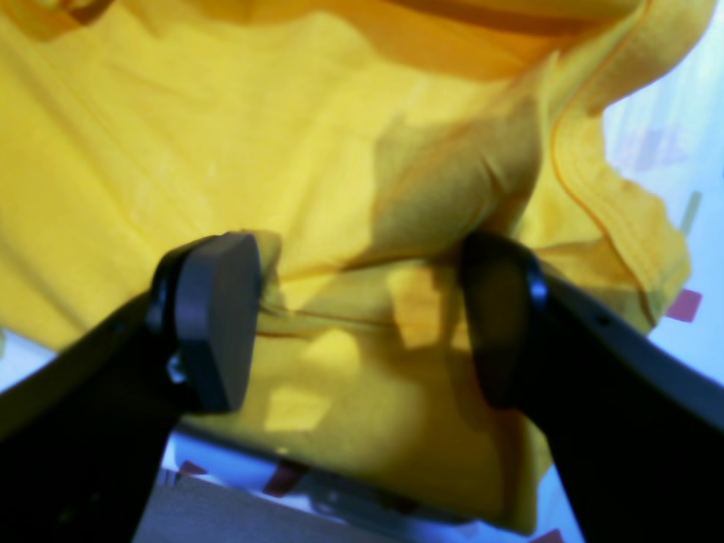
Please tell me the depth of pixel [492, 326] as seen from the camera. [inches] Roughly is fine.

Pixel [492, 326] sits about 4in away.

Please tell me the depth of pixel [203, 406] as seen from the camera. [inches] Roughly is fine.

Pixel [203, 406] sits about 3in away.

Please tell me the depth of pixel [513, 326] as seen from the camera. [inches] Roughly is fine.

Pixel [513, 326] sits about 3in away.

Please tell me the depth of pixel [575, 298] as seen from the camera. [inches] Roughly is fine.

Pixel [575, 298] sits about 3in away.

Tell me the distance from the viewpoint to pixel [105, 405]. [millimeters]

Looks like 65mm.

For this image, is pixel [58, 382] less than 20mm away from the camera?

no

